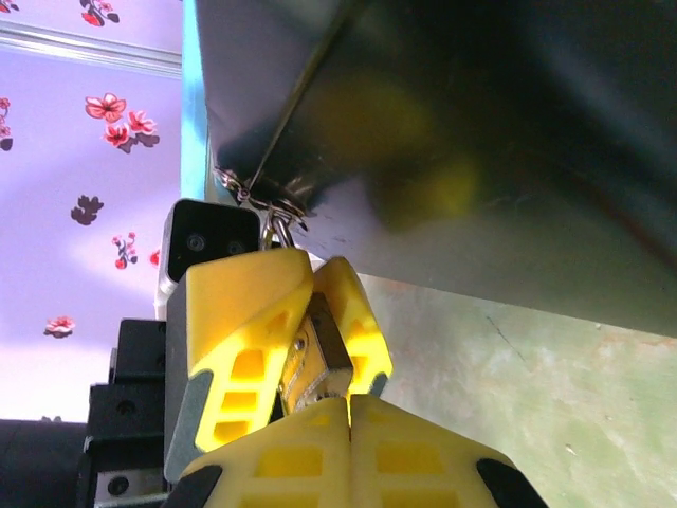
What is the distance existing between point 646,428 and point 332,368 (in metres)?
0.128

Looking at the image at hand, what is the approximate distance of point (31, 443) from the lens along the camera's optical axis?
0.174 meters

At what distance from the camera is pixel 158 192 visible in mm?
782

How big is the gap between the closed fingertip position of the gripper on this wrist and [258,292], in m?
0.038

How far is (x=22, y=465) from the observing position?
168 mm

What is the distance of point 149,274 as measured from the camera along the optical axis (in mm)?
758

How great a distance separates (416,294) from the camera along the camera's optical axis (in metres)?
0.328

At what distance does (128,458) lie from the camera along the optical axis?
0.134 metres

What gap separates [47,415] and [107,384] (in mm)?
715

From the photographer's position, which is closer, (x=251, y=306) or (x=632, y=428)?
(x=251, y=306)

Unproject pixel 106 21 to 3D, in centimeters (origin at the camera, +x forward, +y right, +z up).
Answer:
(71.0, -41.0, 40.6)

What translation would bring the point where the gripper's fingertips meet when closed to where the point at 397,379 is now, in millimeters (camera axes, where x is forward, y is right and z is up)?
(258, 46, -70)

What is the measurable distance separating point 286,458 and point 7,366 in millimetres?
825

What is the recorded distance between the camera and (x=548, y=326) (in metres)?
0.195

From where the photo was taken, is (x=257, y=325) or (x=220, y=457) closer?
(x=220, y=457)

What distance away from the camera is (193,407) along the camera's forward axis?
106mm

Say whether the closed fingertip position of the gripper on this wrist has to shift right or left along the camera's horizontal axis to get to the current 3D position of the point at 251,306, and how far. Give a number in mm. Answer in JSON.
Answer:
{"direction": "left", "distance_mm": 25}

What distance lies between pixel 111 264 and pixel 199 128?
0.568 metres

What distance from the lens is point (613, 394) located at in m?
0.160

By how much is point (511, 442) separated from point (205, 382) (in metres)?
0.176

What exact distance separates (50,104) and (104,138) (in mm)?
107

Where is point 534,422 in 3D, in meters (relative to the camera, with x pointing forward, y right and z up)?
(0.198, 0.094, -0.081)

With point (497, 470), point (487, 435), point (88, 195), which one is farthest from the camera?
point (88, 195)

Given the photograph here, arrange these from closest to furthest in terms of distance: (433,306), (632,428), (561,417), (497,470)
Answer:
(497,470)
(632,428)
(561,417)
(433,306)

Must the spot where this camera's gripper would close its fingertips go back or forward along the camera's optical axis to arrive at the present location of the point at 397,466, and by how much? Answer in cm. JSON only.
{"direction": "back", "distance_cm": 2.0}

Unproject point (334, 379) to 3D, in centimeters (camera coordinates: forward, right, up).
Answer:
(9.8, -0.2, -3.0)

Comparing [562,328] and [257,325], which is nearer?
[257,325]
